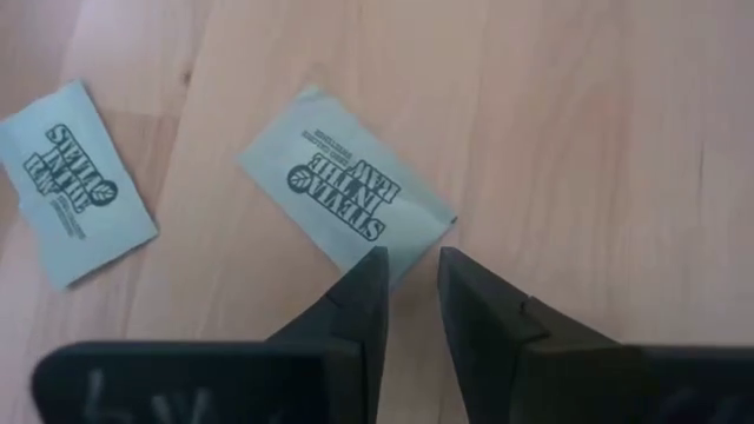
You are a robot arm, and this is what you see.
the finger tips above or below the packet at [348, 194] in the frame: below
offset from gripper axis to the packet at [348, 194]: 1.8 cm left, 2.1 cm up
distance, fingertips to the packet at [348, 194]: 3.0 cm
